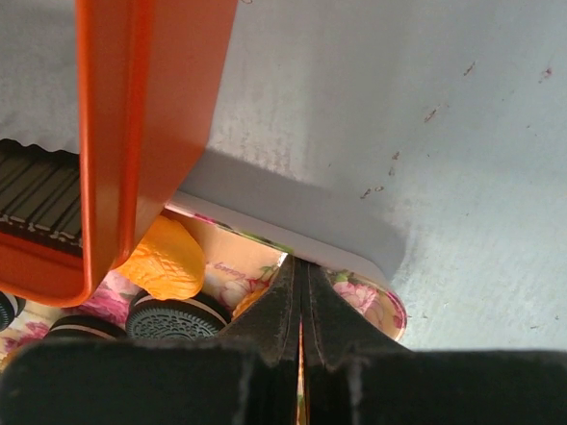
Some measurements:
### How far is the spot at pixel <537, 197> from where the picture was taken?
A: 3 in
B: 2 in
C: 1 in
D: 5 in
D

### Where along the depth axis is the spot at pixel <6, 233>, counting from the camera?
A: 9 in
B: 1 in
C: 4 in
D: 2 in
C

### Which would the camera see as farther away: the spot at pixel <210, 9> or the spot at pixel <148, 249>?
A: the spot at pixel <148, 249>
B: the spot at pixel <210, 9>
A

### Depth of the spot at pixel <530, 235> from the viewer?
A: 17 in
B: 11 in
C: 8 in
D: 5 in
D

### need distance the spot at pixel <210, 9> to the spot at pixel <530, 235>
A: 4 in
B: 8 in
A

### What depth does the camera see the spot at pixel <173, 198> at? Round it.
5 in

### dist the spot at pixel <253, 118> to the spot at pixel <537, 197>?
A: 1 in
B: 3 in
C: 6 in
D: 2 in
B

